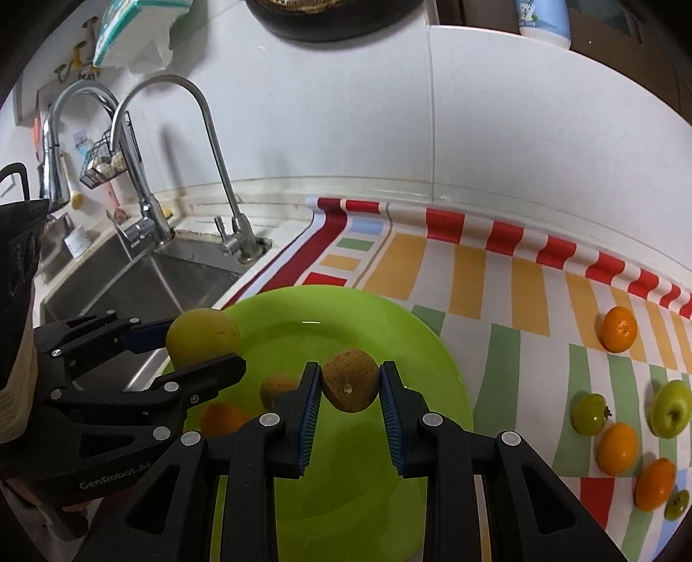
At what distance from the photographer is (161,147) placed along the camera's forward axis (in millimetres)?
397

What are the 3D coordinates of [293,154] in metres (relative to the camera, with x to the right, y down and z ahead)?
(-0.076, -0.193, 0.317)

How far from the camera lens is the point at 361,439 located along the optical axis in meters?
0.141

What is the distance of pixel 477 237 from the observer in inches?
10.48

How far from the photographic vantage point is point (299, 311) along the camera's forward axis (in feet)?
0.697

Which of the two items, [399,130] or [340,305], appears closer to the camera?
[340,305]

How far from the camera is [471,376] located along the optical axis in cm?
16.7

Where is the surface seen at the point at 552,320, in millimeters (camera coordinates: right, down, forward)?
(182, 21, 188)

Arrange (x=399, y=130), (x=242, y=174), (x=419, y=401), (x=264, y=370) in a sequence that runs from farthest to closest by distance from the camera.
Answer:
(x=242, y=174), (x=399, y=130), (x=264, y=370), (x=419, y=401)

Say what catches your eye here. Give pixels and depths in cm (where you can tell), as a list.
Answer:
- small brown fruit [349,381]: 11.0 cm
- striped cloth [489,277]: 23.8 cm
- lime-green plate [415,346]: 17.2 cm
- little tan fruit [277,389]

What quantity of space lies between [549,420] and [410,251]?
0.215m

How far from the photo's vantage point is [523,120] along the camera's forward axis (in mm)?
175

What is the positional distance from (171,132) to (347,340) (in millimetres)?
523

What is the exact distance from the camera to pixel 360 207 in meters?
0.302

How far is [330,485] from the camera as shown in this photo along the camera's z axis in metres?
0.122

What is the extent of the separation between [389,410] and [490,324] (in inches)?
5.83

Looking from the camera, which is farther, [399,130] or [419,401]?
[399,130]

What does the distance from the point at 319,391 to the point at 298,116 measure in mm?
316
